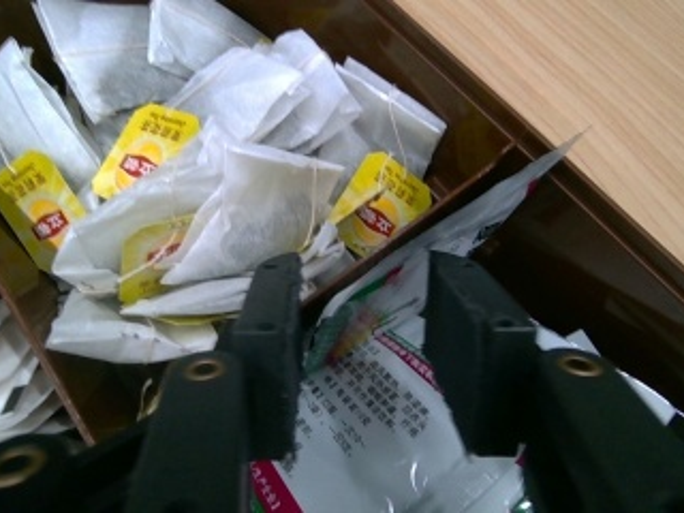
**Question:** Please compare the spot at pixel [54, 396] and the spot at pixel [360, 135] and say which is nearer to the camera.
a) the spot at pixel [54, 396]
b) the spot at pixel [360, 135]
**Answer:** a)

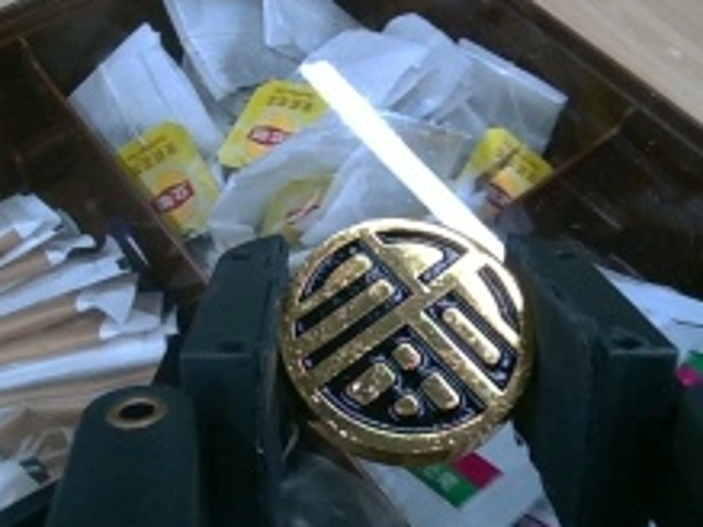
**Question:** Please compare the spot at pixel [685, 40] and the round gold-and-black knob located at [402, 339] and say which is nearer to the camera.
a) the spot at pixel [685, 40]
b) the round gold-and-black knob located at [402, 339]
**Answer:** b)

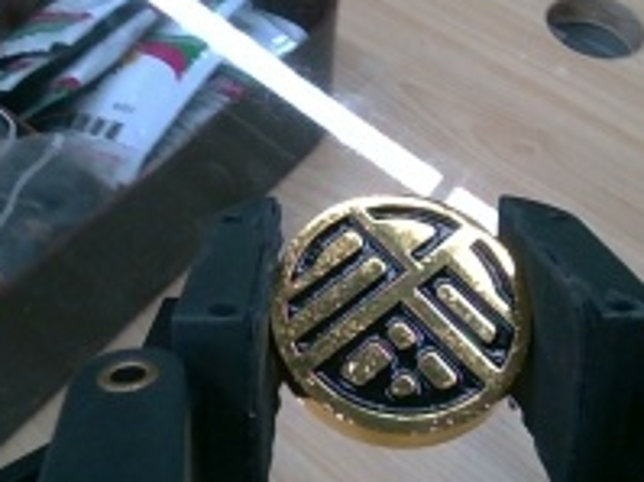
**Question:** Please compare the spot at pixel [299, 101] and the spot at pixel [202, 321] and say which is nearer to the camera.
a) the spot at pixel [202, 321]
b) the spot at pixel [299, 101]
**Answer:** a)

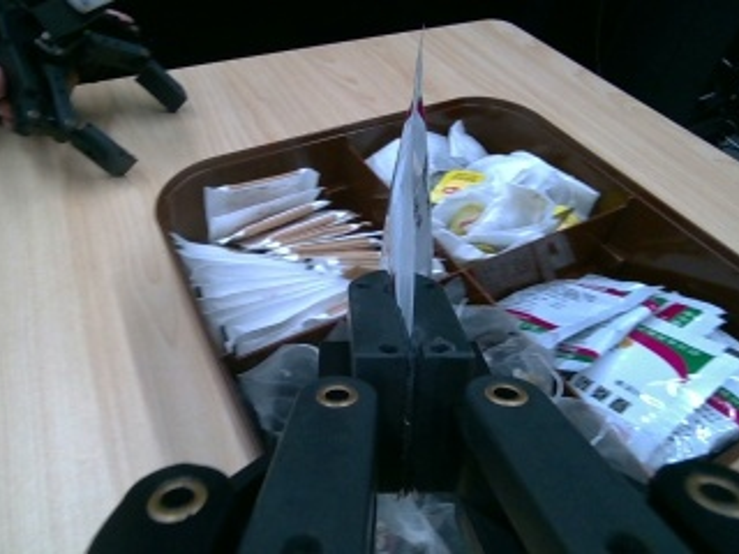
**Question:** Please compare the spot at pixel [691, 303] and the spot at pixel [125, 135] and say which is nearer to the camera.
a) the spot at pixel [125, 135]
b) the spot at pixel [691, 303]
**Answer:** b)

